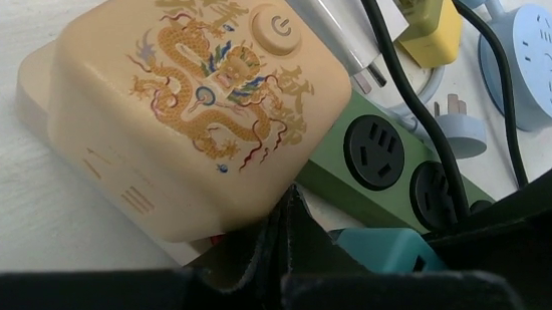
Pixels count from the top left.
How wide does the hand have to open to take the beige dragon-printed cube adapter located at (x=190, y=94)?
7.2 cm
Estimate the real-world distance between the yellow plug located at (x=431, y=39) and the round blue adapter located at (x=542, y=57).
13.1 cm
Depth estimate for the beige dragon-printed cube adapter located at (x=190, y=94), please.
8.4 cm
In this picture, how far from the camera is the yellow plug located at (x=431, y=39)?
24.2 cm
